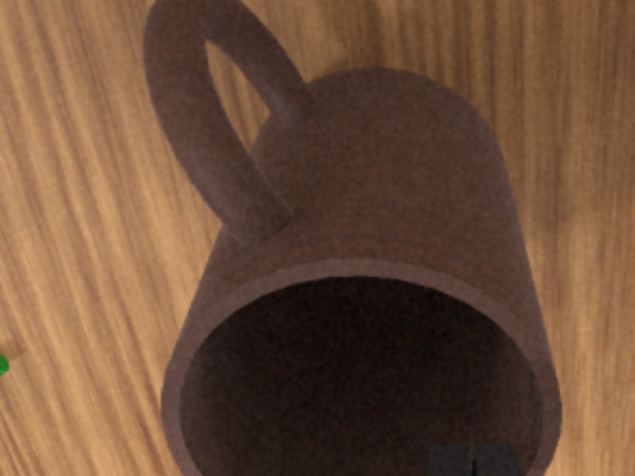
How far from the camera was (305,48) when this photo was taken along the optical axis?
0.194 m

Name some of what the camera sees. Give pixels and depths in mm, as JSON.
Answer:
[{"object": "mug", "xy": [342, 357], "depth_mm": 201}]

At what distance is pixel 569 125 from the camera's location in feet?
0.646

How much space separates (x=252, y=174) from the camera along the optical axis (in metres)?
0.130

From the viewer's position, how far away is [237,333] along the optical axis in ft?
0.589

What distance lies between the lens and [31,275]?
23.3 centimetres

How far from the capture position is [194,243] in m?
0.223

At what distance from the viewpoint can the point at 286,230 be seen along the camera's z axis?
13.4 centimetres

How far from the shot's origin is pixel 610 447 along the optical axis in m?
0.247
